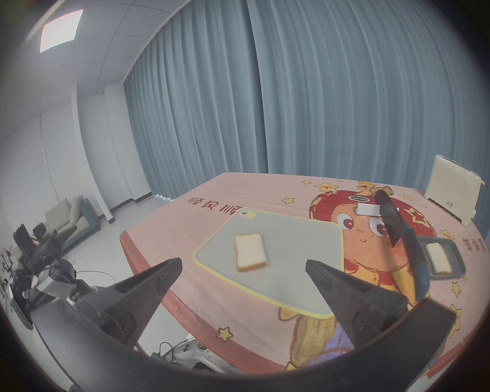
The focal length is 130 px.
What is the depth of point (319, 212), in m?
0.298
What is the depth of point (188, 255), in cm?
24.1
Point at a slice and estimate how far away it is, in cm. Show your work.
Position in the image: (250, 255)
Endpoints: (236, 254), (264, 250)
Apparent span = sqrt((264 - 236)**2 + (254 - 250)**2) = 28 px
Physical span ~ 4.8 cm
Distance from the camera = focal length * physical span / apparent span = 130 * 4.8 / 28 = 22.3 cm
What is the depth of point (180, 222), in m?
0.350
